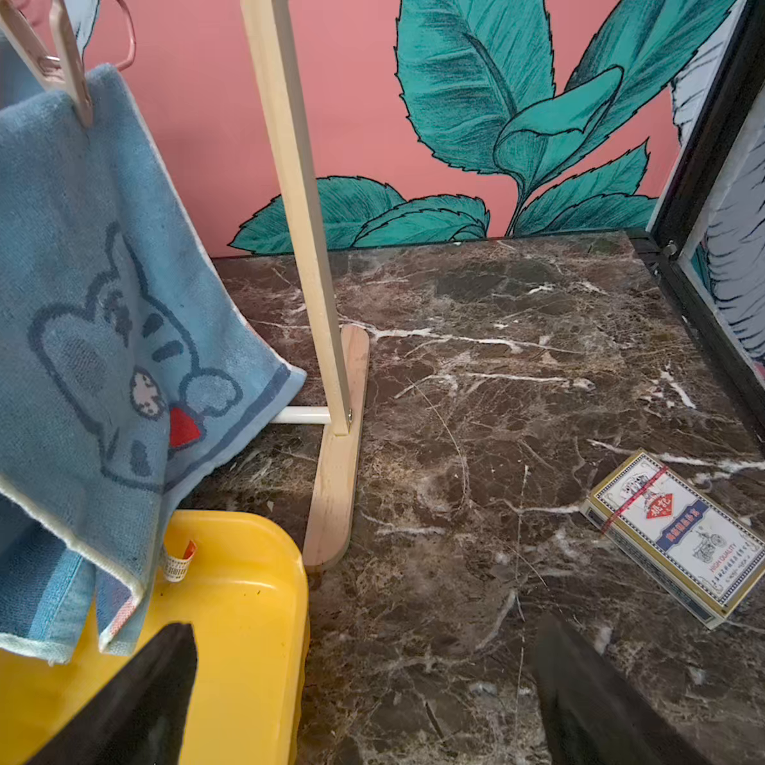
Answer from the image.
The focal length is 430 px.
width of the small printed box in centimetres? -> Close to 5.9 centimetres.
